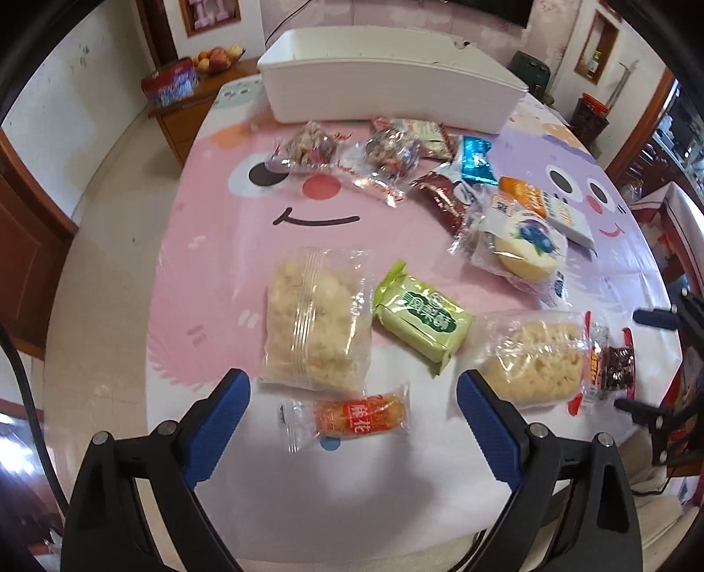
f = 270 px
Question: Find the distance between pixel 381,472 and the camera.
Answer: 5.5 inches

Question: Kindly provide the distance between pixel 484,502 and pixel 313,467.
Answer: 4.7 inches

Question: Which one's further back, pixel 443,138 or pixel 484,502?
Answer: pixel 443,138

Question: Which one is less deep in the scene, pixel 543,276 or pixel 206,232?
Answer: pixel 543,276

